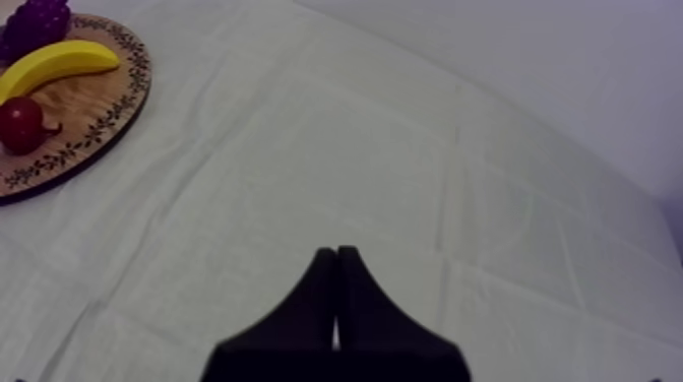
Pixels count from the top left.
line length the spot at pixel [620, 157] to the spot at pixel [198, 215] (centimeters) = 66.8
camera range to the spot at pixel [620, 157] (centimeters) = 58.4
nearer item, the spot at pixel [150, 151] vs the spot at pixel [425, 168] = spot at pixel [150, 151]
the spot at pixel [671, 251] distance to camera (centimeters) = 49.7
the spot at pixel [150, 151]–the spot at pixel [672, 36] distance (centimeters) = 75.0
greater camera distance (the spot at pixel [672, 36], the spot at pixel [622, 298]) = spot at pixel [672, 36]
